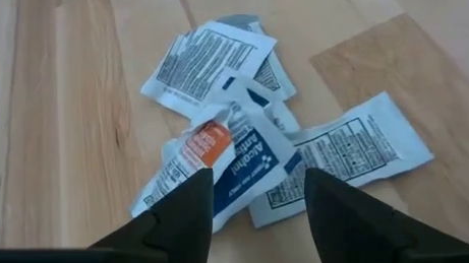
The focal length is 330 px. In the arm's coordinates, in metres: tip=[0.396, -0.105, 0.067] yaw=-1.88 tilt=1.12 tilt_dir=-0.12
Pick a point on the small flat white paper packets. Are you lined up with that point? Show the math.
Small flat white paper packets: pixel (259, 140)
Spot straight below the gripper: (267, 194)
Error right in the picture ≈ 0.001 m
Error up in the picture ≈ 0.018 m
Picture right, in the arm's axes = (cos(yaw), sin(yaw)) = (cos(-1.88), sin(-1.88)) = (-0.304, -0.953)
Picture up, in the arm's axes = (-sin(yaw), cos(yaw)) = (0.953, -0.304)
Move = error right × picture right + error up × picture up = 0.001 × (-0.304, -0.953) + 0.018 × (0.953, -0.304) = (0.017, -0.006) m
Goal = tip + move = (0.396, -0.105) + (0.017, -0.006) = (0.413, -0.111) m
Distance to move = √(0.017² + (-0.006)²) = 0.018 m
Lined up (within 0.02 m)? 0.018 < 0.02, so yes
